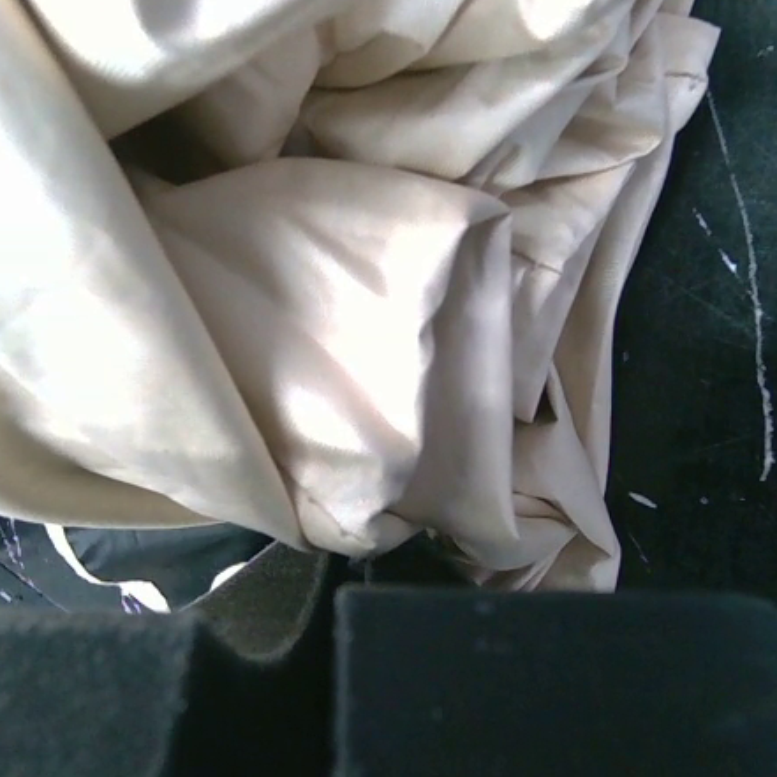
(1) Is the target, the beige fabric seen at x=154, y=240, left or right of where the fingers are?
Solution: Left
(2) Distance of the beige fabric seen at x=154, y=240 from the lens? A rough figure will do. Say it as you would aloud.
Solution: Eight centimetres
